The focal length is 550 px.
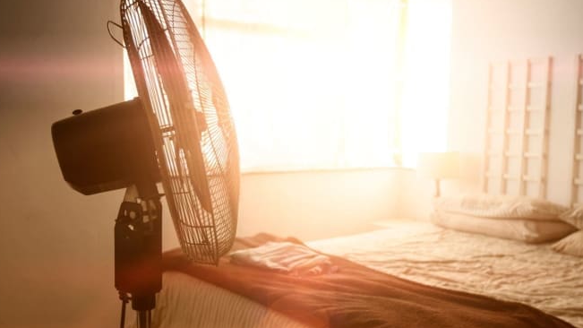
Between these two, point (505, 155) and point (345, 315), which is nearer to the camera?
point (345, 315)

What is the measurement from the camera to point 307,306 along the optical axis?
5.32ft

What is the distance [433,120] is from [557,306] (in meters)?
2.61

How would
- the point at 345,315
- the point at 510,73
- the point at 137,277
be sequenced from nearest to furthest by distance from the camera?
the point at 137,277
the point at 345,315
the point at 510,73

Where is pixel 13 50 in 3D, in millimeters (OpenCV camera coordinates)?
(-1309, -536, 2740)

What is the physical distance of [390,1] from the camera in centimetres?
437

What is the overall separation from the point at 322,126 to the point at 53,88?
6.08ft

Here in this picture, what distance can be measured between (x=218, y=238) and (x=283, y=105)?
2827mm

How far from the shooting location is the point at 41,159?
2.83 m

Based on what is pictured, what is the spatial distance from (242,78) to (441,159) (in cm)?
142

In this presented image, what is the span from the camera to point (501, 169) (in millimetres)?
3506

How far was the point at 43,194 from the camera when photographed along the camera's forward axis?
2.84 meters

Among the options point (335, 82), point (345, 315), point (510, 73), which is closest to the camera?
point (345, 315)

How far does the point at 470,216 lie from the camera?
3.17 metres

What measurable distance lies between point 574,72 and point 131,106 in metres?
2.86

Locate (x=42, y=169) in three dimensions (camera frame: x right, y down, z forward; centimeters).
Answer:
(-122, 3, 283)

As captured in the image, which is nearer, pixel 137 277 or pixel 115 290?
pixel 137 277

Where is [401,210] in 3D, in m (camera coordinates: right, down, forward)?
(0.90, 0.38, 4.46)

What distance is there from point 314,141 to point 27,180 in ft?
6.24

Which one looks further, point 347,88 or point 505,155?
point 347,88

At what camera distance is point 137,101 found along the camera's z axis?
3.39ft

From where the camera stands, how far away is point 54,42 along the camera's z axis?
2.83 m

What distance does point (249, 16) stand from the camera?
365 cm
